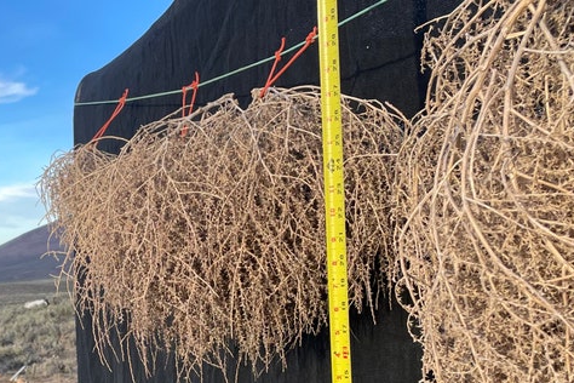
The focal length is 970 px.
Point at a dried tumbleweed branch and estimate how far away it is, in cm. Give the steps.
Position in the image: (223, 229)
Opposite edges: (70, 273), (394, 175)
Span in the image = sqrt((394 - 70)^2 + (273 - 175)^2) = 338 px
Real span ≈ 39.0 cm
Distance from the camera = focal length * real span / span in the image = 970 * 39.0 / 338 = 111.9 cm
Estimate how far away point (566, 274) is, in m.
0.84
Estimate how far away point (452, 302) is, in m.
0.87
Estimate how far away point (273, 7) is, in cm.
143.9
